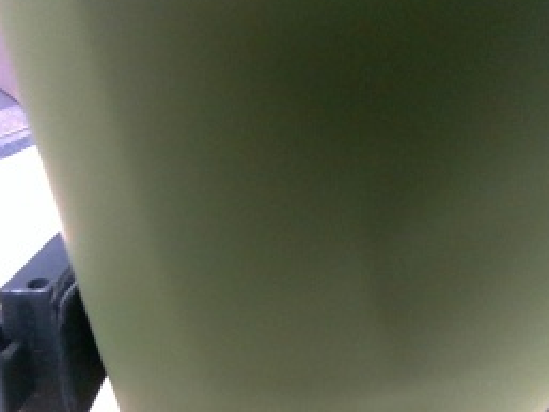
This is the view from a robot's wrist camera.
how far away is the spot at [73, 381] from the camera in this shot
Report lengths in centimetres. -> 7.3
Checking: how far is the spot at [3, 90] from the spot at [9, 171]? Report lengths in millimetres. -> 1666
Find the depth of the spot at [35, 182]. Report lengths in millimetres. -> 296
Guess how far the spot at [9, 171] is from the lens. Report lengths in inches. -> 11.9
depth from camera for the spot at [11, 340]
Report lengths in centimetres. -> 6.9
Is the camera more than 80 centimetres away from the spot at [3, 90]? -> yes
